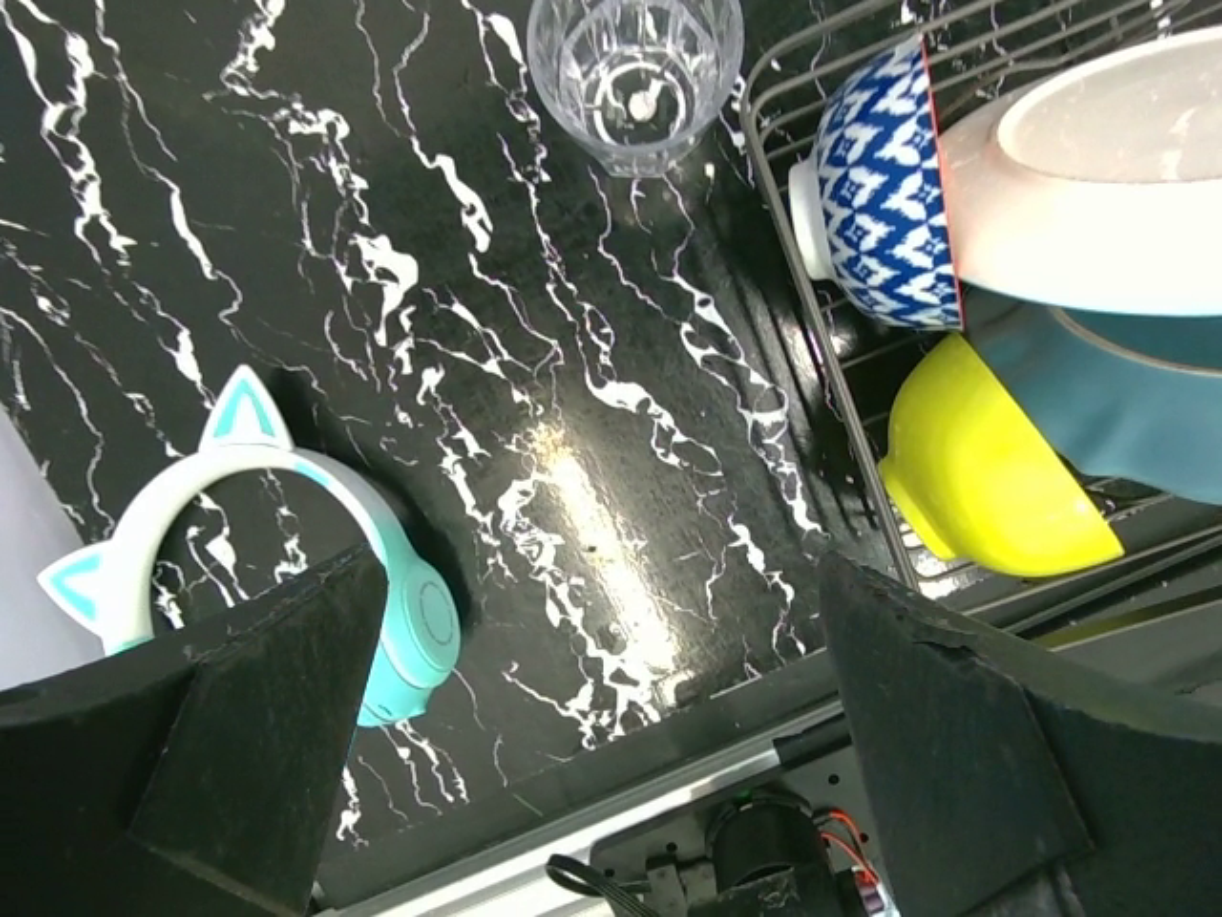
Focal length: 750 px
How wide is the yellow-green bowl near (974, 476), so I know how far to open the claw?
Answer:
approx. 0.092 m
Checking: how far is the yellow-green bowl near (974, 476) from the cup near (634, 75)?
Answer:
approx. 0.254 m
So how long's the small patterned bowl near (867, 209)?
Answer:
approx. 0.092 m
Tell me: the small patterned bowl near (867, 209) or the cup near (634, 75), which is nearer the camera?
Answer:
the small patterned bowl
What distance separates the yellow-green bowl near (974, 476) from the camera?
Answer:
approx. 0.278 m
